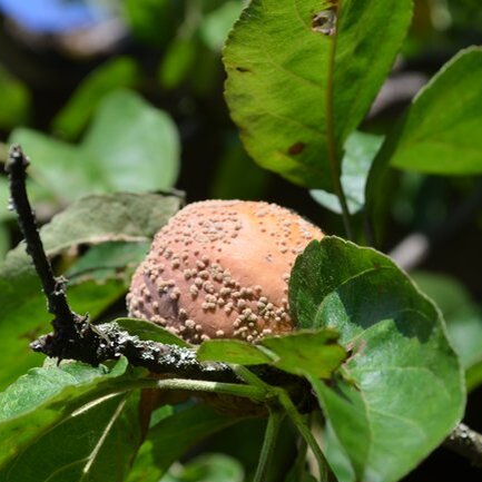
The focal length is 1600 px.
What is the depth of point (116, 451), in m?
0.419
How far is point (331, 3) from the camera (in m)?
0.402
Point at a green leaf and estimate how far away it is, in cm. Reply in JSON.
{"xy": [380, 360], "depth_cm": 36.0}
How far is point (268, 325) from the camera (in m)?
0.405
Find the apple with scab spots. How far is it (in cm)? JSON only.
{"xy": [222, 274], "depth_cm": 40.7}
